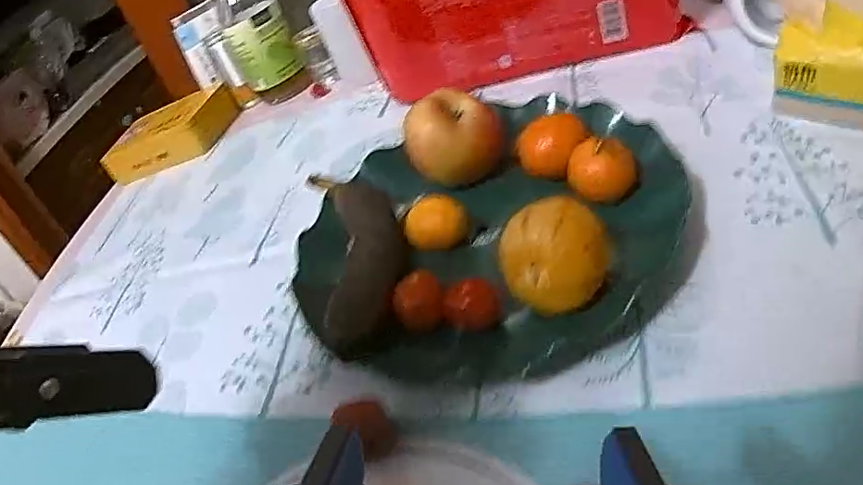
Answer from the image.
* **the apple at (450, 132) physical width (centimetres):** 6.7
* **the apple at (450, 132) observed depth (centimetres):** 34.7
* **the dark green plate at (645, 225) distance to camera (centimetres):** 29.8
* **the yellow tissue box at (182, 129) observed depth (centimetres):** 57.8
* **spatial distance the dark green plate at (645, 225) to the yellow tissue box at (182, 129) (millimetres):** 542
